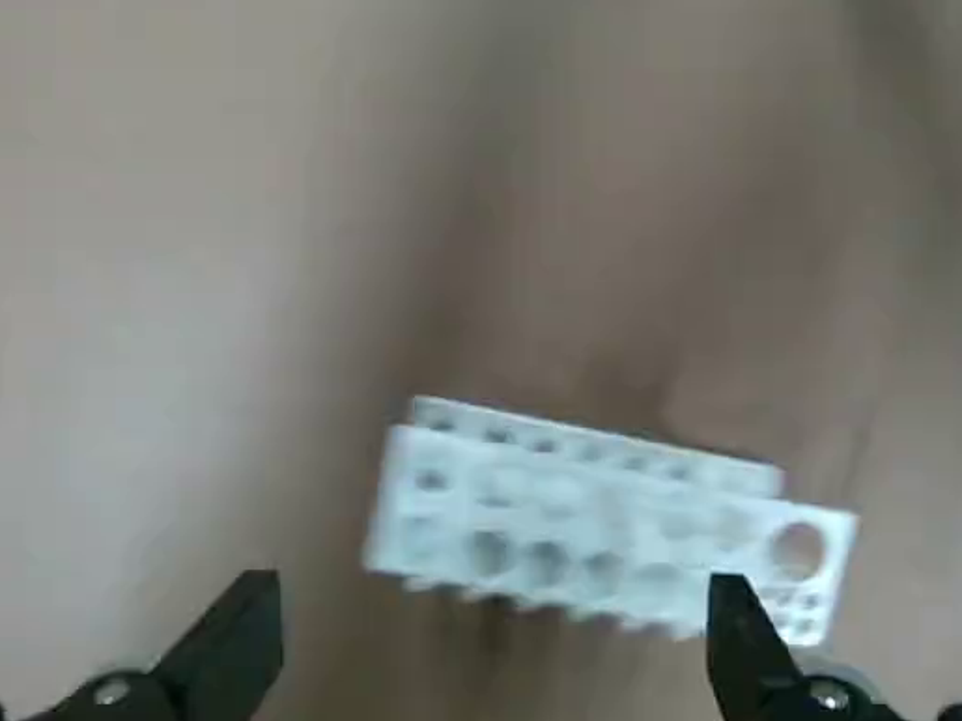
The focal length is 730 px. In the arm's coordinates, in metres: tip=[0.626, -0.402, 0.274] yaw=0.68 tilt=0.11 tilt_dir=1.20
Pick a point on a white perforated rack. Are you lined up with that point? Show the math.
White perforated rack: pixel (537, 525)
Spot straight below the gripper: (486, 401)
Gap right in the picture ≈ 0.022 m
Gap up in the picture ≈ -0.046 m
Picture right, in the arm's axes = (cos(yaw), sin(yaw)) = (cos(0.68), sin(0.68)) = (0.778, 0.629)
Picture up, in the arm's axes = (-sin(yaw), cos(yaw)) = (-0.629, 0.778)
Move = gap right * picture right + gap up * picture up = 0.022 * (0.778, 0.629) + (-0.046) * (-0.629, 0.778) = (0.046, -0.022) m
New position = tip + move = (0.626, -0.402) + (0.046, -0.022) = (0.672, -0.424) m
Distance to move = sqrt(0.046^2 + (-0.022)^2) = 0.051 m
Lined up (within 0.02 m)? 0.051 >= 0.02, so no
